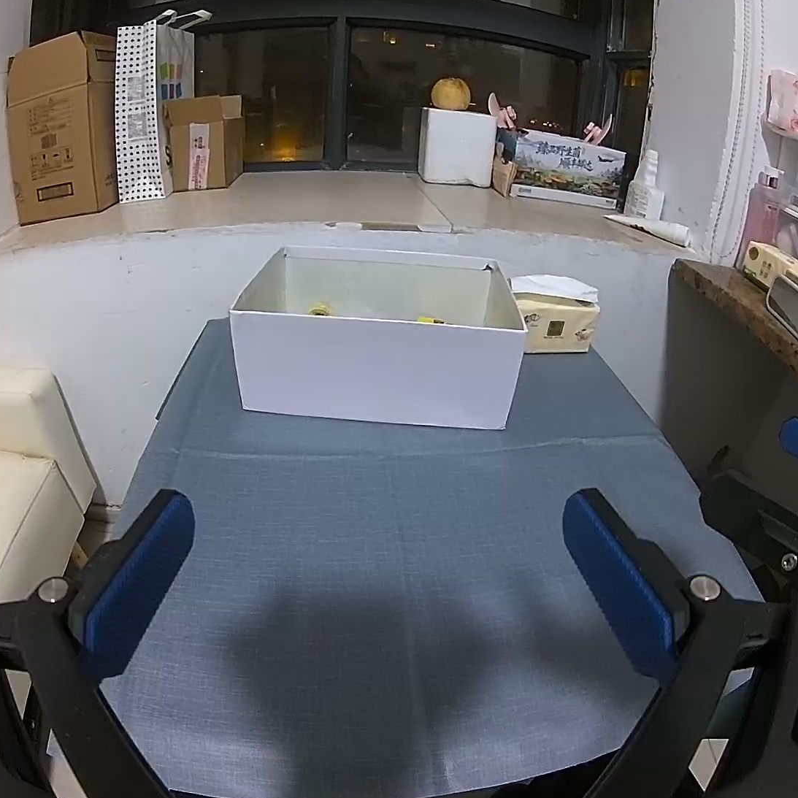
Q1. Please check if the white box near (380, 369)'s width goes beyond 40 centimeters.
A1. no

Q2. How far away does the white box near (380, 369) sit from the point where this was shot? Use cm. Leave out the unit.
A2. 43

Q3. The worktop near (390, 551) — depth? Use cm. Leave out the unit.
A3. 33

